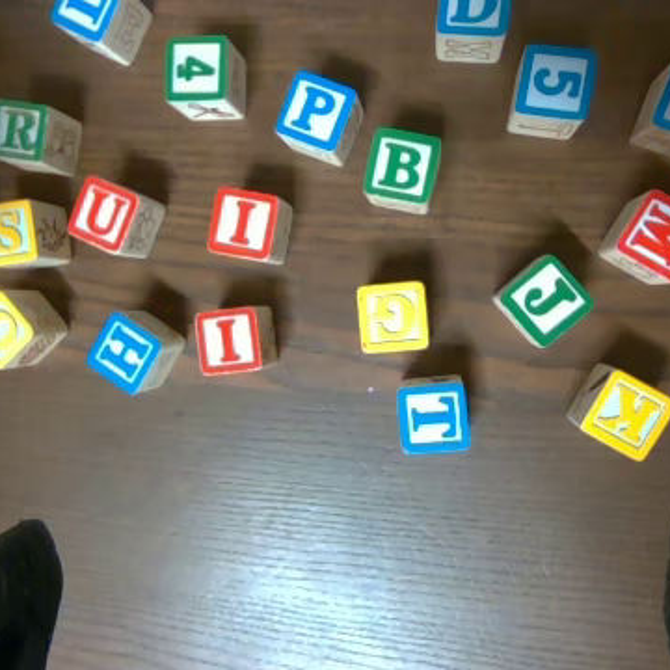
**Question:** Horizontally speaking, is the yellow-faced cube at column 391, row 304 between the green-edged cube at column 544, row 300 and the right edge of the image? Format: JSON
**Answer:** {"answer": "no"}

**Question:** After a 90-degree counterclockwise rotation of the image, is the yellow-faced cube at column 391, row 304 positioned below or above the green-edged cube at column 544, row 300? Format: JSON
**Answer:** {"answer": "below"}

